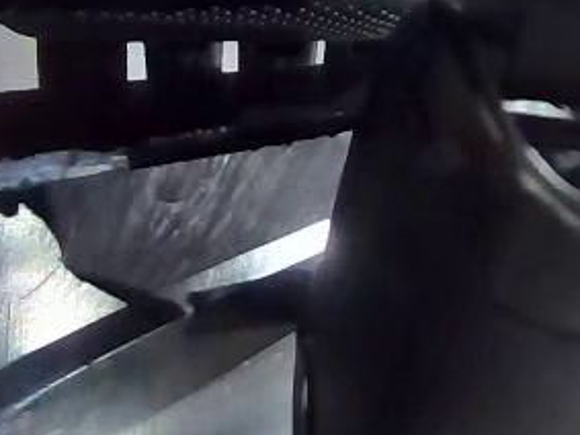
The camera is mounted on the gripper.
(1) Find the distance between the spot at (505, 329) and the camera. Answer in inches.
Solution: 2.5 in or so.
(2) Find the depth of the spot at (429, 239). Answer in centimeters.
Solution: Roughly 6.8 cm.
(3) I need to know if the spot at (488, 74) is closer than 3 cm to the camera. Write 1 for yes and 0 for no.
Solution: 0
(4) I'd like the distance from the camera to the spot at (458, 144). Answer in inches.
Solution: 2.4 in or so.
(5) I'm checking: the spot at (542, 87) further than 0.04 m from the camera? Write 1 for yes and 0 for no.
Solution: 1
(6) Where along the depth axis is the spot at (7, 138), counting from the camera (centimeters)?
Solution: 7.1 cm from the camera.
